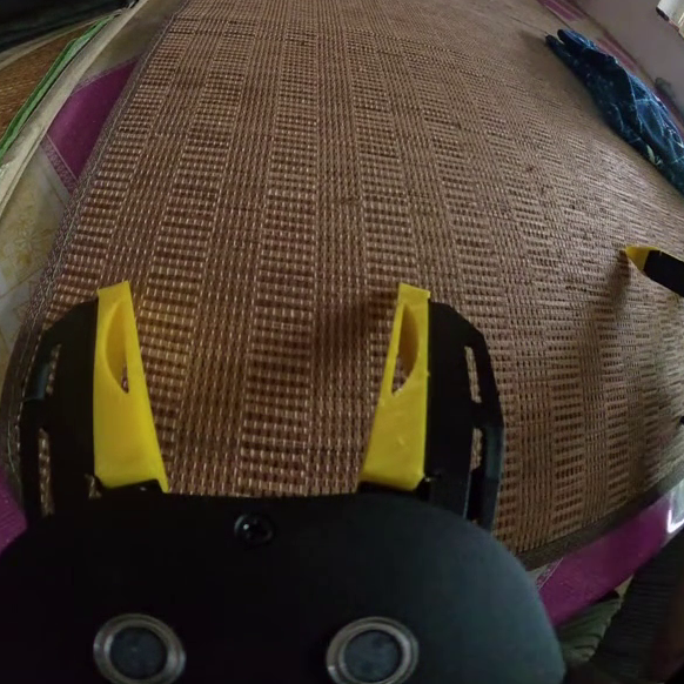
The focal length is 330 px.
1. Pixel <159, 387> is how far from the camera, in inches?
6.5 inches.
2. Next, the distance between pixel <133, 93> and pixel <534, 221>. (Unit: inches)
15.3 inches.
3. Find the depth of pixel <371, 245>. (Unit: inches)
8.7 inches.
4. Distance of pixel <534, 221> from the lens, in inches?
10.5 inches.
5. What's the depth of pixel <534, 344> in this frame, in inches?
9.2 inches.
